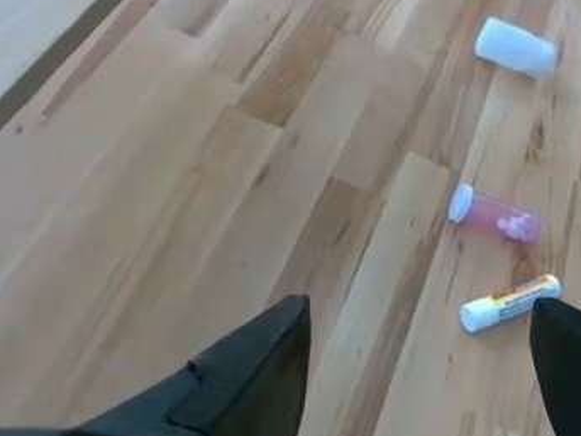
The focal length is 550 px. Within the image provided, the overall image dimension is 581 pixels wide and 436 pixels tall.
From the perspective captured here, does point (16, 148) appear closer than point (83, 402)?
No

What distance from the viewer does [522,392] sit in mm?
325

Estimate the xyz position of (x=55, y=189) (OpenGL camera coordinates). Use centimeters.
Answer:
(-14.1, 1.7, -36.2)

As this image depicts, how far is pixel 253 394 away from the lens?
7.1cm

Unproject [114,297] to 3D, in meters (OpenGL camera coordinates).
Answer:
(-0.099, -0.046, -0.333)

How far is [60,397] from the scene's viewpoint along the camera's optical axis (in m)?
0.306

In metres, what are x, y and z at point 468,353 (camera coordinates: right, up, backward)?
(0.113, -0.086, -0.335)

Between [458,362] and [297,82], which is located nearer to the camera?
[458,362]

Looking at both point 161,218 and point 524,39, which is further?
point 524,39

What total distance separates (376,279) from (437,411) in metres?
0.090

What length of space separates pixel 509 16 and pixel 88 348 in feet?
1.456

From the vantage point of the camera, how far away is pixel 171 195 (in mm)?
367

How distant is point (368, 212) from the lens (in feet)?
1.235

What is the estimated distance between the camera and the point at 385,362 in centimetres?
32.8

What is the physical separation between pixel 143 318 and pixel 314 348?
0.326 feet

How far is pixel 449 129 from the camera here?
41.9 centimetres

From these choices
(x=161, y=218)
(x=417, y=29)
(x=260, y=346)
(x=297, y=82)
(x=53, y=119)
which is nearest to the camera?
(x=260, y=346)

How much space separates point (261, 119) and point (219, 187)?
64 millimetres

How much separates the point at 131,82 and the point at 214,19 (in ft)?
0.286

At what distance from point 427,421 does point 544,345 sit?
9.63 inches

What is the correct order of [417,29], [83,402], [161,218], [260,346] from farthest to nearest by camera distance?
[417,29] > [161,218] > [83,402] > [260,346]

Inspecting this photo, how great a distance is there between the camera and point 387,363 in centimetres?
32.8

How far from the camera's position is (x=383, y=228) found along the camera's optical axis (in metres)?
0.372
